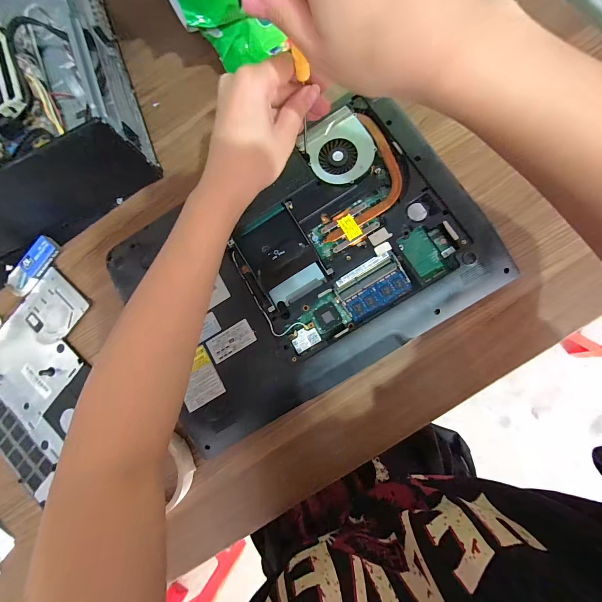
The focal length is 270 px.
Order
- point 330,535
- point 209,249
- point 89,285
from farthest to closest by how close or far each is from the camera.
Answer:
point 89,285
point 330,535
point 209,249

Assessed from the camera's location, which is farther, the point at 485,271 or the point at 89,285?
the point at 89,285

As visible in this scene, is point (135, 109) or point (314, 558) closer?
point (314, 558)

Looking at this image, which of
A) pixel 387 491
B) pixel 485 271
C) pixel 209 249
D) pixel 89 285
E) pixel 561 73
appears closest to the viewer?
pixel 561 73

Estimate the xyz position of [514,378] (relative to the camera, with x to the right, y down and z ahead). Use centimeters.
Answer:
(79.7, 29.0, 102.2)

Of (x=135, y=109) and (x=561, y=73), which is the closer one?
(x=561, y=73)

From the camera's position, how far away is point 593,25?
31.1cm

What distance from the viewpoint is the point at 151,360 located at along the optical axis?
0.191 m

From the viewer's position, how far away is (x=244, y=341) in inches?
11.27

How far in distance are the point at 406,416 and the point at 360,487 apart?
12.9 cm

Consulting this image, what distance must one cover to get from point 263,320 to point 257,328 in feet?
0.035

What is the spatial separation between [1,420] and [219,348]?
1.068 ft

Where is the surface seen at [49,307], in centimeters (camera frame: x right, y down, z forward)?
(-33.3, 0.9, 36.3)

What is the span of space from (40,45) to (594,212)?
2.329ft

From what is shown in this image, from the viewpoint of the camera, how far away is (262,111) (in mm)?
197

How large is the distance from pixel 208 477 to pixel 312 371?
0.174 meters

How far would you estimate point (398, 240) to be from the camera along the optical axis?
11.20 inches

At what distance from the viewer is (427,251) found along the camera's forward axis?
0.287 metres

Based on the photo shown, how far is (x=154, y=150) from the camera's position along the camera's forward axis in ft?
1.213

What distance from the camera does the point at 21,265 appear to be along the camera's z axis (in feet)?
1.191

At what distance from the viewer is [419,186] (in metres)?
0.284

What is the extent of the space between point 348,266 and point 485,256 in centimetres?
13.0

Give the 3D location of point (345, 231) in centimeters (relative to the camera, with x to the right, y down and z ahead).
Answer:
(4.7, -7.4, 29.2)
